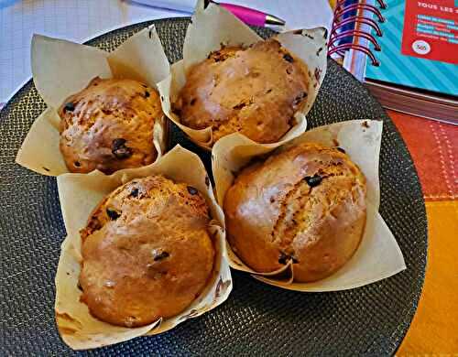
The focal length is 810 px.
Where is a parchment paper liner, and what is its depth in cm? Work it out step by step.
Location: (70, 259)
Edges: (66, 341), (192, 153)
Size in pixels = √((192 - 66)² + (341 - 153)²) = 226 px
Physical size ≈ 10.9 cm
Distance from the camera = focal length · physical size / size in pixels = 810 · 10.9 / 226 = 39.1 cm
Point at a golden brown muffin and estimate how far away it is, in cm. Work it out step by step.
Location: (146, 253)
Edges: (109, 322), (180, 183)
Size in pixels = √((180 - 109)² + (322 - 183)²) = 156 px
Physical size ≈ 7.3 cm
Distance from the camera = focal length · physical size / size in pixels = 810 · 7.3 / 156 = 37.9 cm
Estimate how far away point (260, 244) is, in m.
0.393
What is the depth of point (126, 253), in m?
0.372
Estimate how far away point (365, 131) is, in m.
0.419
